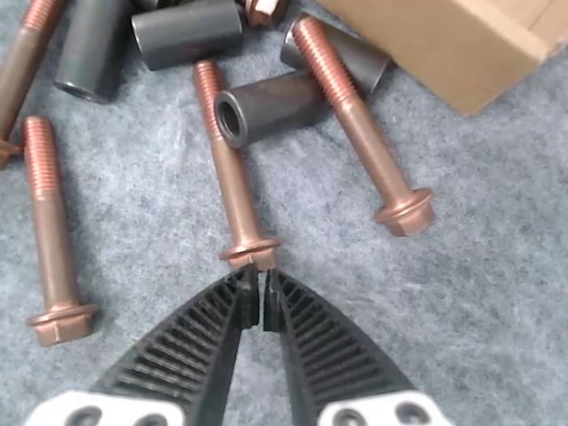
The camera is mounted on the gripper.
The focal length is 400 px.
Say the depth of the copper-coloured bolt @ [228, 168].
13.2 cm
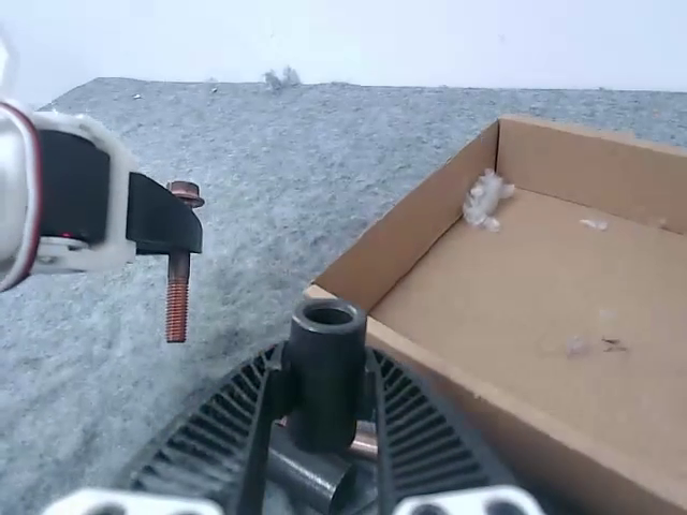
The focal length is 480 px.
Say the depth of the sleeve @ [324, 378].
11.3 cm
